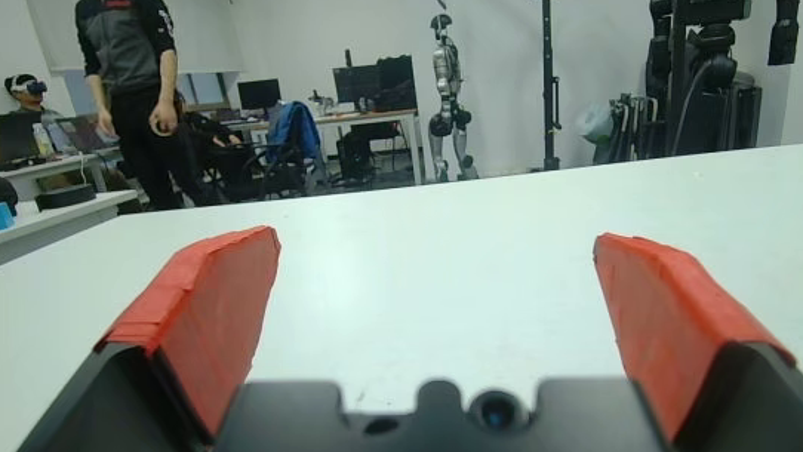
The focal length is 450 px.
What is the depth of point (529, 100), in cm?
246.8
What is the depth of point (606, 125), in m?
2.129
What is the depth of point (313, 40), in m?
4.355
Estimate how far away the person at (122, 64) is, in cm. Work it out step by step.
Physical size: about 39.7 cm
Edge pixels: (84, 71), (176, 55)
Apparent size = sqrt((176 - 84)^2 + (71 - 55)^2) = 93 px
Depth = focal length * physical size / apparent size = 450 * 39.7 / 93 = 192.1 cm
